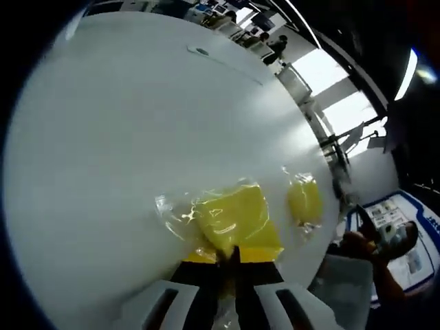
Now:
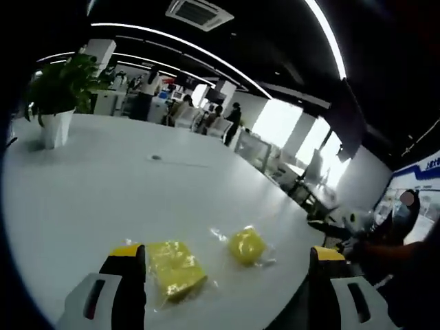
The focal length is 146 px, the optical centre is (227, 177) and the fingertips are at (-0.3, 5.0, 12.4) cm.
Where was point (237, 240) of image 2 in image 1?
[300, 189]
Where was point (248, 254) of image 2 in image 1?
[309, 211]
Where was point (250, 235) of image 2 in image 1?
[312, 188]
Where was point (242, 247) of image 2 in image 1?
[306, 200]
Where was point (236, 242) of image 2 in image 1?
[298, 191]
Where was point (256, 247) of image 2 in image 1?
[315, 205]
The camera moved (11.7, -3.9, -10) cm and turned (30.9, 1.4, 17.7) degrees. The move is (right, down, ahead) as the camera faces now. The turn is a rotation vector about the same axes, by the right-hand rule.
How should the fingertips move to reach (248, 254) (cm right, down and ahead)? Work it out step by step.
In image 1: (309, 211)
Lens distortion: too large to triangulate
Depth by eye ≈ 26.7 cm
Right of the camera ≈ 4.4 cm
Down from the camera ≈ 15.9 cm
From the fingertips = (right, down, depth) - fingertips = (4.4, 15.9, 26.7) - (-0.3, 5.0, 12.4) = (4.7, 10.9, 14.3) cm
Between the fingers? no
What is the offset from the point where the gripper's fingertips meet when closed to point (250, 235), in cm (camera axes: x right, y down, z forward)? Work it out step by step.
In image 1: (312, 188)
Lens distortion: too large to triangulate
Depth by eye ≈ 29.6 cm
Right of the camera ≈ 5.1 cm
Down from the camera ≈ 12.6 cm
From the fingertips = (right, down, depth) - fingertips = (5.1, 12.6, 29.6) - (-0.3, 5.0, 12.4) = (5.4, 7.6, 17.2) cm
Between the fingers? no
